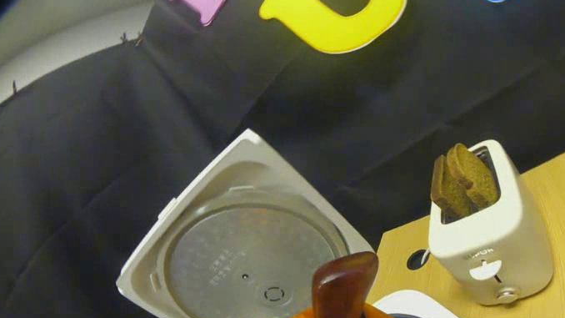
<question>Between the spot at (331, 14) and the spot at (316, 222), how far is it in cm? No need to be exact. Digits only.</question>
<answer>53</answer>
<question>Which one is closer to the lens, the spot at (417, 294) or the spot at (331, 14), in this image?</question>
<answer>spot at (417, 294)</answer>
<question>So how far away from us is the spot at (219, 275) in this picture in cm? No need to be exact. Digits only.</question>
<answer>24</answer>
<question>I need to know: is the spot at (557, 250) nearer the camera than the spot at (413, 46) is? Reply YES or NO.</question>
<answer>YES</answer>
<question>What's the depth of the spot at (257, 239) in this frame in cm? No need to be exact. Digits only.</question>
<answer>24</answer>
